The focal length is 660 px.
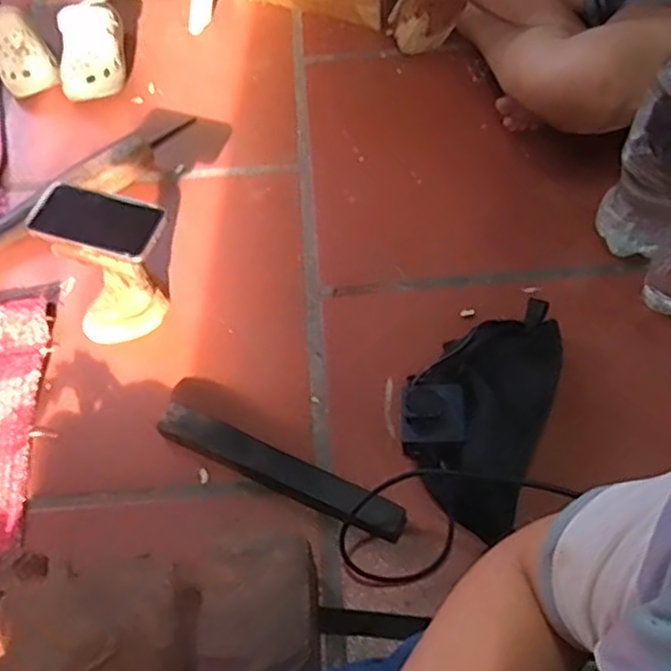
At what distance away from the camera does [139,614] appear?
59.6 cm

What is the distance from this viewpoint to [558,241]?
0.910m

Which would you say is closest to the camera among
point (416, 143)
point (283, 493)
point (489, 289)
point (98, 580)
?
point (98, 580)

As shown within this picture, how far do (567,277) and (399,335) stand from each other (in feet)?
0.809

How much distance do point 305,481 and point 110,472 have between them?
238mm

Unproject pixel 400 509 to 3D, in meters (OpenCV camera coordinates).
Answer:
(0.071, 0.188, 0.712)

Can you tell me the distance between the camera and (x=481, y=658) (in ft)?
1.213

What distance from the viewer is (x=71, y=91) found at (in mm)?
1060

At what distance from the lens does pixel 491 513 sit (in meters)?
0.701

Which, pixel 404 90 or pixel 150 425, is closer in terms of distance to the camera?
pixel 150 425

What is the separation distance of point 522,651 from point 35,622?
0.452 meters

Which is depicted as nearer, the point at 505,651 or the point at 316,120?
the point at 505,651

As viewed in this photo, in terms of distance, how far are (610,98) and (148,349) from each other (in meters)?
0.650

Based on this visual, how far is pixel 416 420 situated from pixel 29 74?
2.806ft

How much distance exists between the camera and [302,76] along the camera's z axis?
1.121 m

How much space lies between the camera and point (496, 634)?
37.3 cm

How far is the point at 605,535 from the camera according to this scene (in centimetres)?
31.2

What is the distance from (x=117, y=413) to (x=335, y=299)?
1.032 feet

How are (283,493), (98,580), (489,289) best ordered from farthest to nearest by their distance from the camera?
(489,289)
(283,493)
(98,580)

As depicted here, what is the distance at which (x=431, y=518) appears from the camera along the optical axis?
0.715 metres

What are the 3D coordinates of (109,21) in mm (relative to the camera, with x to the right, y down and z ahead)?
(-377, -523, 1089)

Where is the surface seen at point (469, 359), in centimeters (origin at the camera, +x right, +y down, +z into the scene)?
(15.6, 2.8, 76.7)

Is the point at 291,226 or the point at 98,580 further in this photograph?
the point at 291,226
